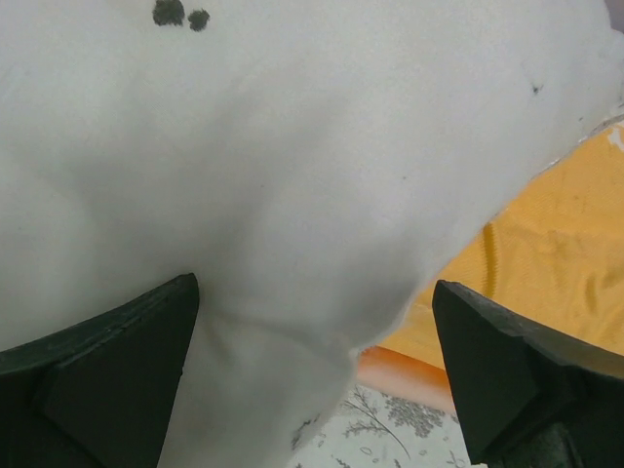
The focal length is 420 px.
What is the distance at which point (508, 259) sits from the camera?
301 millimetres

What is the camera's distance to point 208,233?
13.5 centimetres

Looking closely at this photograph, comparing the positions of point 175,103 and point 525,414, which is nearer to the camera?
point 525,414

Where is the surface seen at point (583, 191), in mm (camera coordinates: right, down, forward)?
(214, -33, 323)

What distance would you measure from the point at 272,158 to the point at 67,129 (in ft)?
0.202

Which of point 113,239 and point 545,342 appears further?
point 113,239

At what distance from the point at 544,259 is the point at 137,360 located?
29.7cm

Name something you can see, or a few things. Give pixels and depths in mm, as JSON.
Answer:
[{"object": "pillow", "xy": [276, 166], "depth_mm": 130}]

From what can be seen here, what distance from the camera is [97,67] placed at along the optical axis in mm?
126

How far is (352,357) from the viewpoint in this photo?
0.140 m

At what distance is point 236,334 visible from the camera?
0.140 meters

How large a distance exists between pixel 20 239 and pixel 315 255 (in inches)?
3.53

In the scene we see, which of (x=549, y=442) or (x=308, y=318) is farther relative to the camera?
(x=308, y=318)

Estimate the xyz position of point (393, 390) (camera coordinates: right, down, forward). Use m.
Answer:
(0.062, 0.120, 0.317)

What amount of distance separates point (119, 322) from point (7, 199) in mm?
60

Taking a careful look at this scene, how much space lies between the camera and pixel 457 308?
0.125 meters

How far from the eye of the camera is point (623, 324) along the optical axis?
0.302 metres

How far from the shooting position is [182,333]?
136 mm
